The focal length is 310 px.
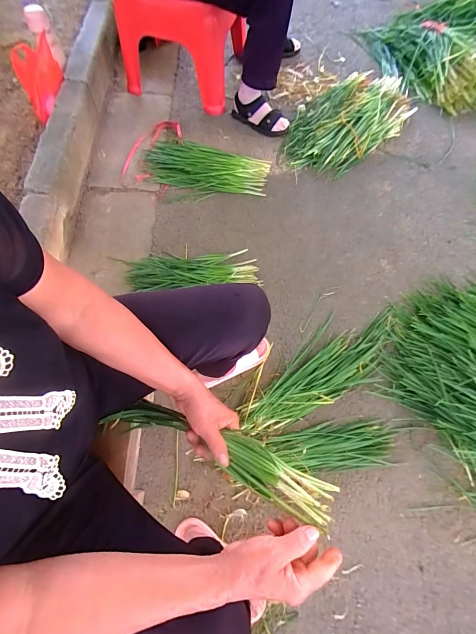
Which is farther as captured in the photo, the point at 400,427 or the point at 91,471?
the point at 400,427

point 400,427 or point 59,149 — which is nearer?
point 400,427

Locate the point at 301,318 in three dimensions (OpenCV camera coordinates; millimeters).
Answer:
(185, 6, 933)

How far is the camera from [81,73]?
1167 mm

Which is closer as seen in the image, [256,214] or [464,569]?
[464,569]

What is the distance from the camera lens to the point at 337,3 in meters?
1.59

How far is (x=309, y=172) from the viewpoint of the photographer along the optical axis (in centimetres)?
113.8

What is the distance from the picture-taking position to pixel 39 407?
275 millimetres

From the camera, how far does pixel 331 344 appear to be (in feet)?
2.92

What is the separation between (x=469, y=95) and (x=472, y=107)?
6.0cm

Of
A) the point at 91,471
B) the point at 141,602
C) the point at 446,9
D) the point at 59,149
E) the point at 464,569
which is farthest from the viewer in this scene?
the point at 446,9

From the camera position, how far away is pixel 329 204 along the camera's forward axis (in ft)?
3.59

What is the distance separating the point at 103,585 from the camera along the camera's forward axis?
29.1 centimetres

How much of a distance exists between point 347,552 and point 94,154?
4.772 ft

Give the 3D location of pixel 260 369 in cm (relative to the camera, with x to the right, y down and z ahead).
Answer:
(6.2, 14.7, 86.6)

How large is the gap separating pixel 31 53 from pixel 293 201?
103.7 cm

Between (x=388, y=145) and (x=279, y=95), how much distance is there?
1.564 feet

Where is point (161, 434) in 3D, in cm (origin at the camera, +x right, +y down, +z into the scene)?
(-19.9, 30.8, 79.6)

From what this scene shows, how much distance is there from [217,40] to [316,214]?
0.66 m

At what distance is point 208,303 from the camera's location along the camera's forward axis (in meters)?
0.46

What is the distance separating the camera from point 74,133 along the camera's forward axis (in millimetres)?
1059

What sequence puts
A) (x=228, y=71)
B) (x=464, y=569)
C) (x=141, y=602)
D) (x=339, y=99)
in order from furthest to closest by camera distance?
(x=228, y=71), (x=339, y=99), (x=464, y=569), (x=141, y=602)

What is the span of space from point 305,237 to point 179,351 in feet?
2.34
